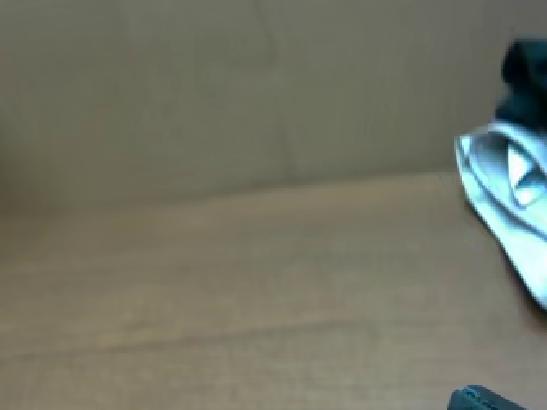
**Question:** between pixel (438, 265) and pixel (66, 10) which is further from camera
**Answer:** Pixel (66, 10)

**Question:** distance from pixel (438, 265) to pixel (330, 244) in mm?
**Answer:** 99 millimetres

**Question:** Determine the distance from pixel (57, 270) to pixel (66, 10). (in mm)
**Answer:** 287 millimetres

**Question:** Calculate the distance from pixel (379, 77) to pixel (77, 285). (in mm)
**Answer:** 377 millimetres

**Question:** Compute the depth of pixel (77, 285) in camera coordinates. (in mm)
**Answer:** 512 millimetres

